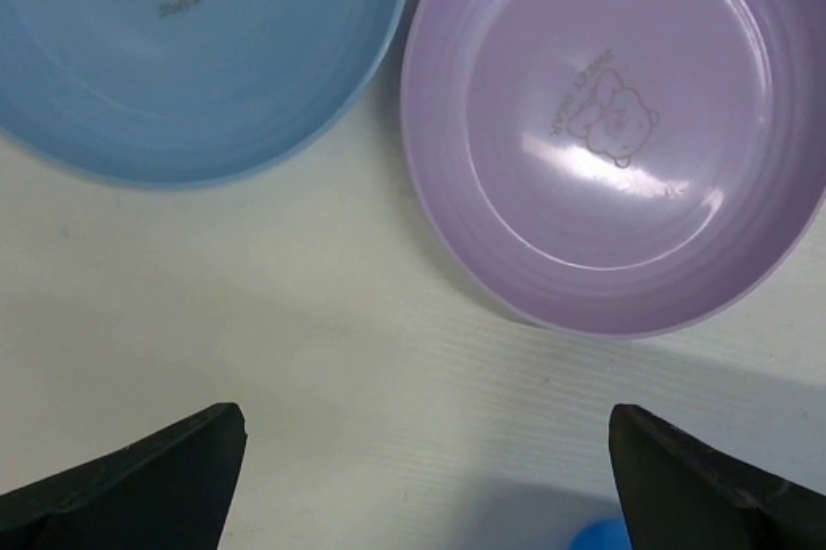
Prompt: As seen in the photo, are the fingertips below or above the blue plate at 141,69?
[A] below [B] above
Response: A

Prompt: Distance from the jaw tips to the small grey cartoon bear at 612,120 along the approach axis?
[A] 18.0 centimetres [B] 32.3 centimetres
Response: A

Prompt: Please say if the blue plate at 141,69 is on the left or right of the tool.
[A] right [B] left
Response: B

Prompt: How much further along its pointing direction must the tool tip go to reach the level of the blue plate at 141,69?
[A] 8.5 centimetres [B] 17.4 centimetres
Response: B

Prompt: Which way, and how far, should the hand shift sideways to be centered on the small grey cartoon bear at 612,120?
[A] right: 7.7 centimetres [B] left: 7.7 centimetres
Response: A

